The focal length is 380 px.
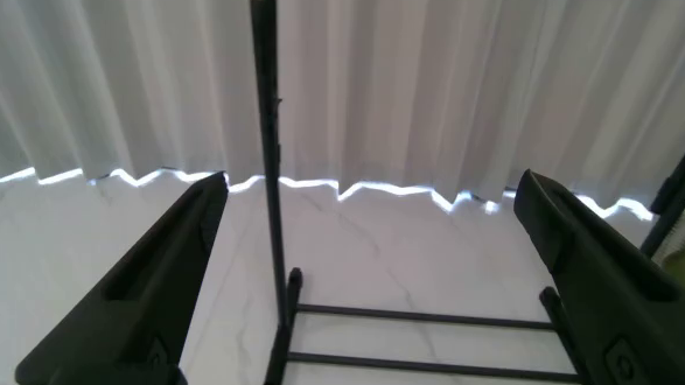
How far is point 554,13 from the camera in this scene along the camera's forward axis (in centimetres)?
111.3

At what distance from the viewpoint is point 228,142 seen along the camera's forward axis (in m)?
1.396

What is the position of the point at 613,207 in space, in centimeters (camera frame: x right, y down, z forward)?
(109.0, 5.9, 150.7)

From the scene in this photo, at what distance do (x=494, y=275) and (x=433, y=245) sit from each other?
20.8 centimetres

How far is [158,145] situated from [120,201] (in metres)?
0.264

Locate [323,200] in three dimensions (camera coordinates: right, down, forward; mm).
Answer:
(-70, 30, 1445)

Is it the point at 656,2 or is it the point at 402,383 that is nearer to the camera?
the point at 402,383

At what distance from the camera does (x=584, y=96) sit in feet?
4.208

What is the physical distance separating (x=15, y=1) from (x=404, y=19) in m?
1.185

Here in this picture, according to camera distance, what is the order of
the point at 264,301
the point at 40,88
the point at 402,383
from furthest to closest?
the point at 40,88, the point at 264,301, the point at 402,383

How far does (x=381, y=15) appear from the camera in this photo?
1187 mm

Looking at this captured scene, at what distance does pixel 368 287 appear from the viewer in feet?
3.600

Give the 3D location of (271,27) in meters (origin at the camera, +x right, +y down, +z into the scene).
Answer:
(-0.094, -0.220, 0.501)

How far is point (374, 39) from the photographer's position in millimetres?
1229

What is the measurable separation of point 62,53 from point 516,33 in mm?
1472

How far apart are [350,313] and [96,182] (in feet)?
3.706

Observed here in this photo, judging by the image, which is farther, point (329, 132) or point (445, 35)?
point (329, 132)

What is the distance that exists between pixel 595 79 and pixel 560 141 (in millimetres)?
236

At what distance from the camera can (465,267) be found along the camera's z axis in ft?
3.882

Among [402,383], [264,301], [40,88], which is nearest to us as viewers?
[402,383]

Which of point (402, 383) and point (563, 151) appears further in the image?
point (563, 151)

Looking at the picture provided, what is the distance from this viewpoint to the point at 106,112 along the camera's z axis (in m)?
1.354

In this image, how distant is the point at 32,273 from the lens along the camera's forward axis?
1.077 m
